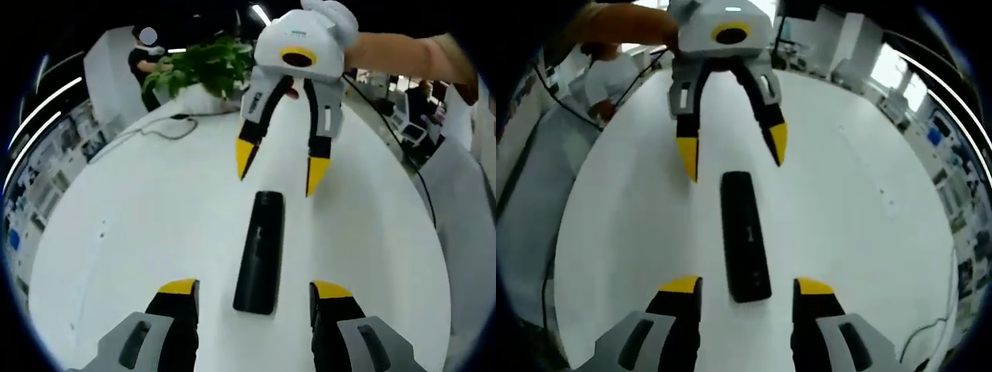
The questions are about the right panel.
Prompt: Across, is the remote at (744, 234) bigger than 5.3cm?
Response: No

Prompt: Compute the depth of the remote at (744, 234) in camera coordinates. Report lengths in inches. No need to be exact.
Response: Somewhere near 7in.

